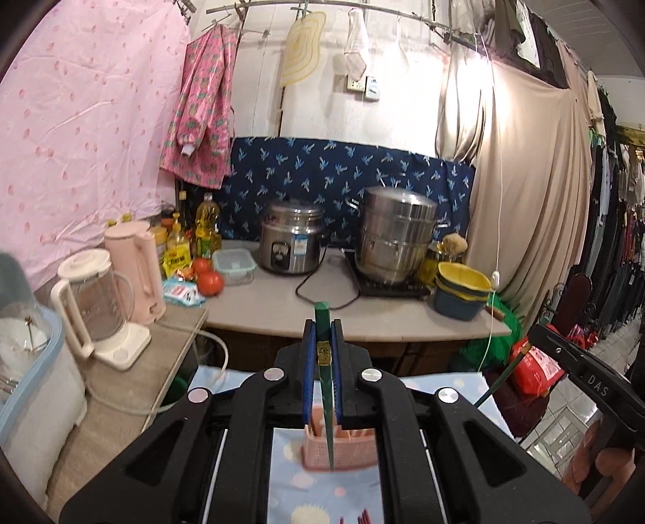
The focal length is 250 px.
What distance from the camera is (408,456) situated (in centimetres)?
4.4

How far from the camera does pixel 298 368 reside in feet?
0.278

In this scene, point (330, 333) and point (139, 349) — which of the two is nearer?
point (330, 333)

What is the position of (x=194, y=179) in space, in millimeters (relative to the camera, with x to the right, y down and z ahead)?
(-567, -363, 949)

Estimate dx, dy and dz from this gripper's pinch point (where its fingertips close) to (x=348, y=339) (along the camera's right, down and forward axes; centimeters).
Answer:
(7.1, 18.3, 53.8)

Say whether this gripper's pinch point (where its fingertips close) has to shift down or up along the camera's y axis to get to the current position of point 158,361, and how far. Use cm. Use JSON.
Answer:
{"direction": "down", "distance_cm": 18.5}

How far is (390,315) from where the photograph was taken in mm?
781

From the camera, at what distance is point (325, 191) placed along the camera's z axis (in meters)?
1.095

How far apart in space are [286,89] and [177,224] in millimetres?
818

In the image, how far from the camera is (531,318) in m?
1.012

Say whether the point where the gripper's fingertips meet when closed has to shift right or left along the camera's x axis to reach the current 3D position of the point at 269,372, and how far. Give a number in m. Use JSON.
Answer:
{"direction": "left", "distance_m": 0.019}

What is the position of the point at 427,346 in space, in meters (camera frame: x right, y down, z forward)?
(0.406, 0.330, 0.867)

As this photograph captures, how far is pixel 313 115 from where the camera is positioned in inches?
41.46

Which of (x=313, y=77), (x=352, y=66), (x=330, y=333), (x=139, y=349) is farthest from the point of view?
(x=313, y=77)

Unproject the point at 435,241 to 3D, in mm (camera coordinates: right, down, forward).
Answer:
(525, -93, 1077)

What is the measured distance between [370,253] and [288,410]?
0.809 meters

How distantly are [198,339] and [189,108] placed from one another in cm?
86.4

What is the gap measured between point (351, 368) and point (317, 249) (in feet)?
2.894

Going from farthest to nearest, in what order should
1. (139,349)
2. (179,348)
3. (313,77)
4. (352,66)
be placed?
(313,77) → (352,66) → (179,348) → (139,349)

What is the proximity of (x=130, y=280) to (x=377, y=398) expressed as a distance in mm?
608

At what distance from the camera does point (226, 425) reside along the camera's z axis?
6.4 centimetres

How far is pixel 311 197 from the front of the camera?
1109 mm

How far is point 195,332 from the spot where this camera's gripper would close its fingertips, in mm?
534

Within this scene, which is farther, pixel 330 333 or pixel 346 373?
pixel 330 333

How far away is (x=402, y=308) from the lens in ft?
2.721

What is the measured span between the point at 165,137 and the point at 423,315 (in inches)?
45.81

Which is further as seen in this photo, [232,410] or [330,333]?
[330,333]
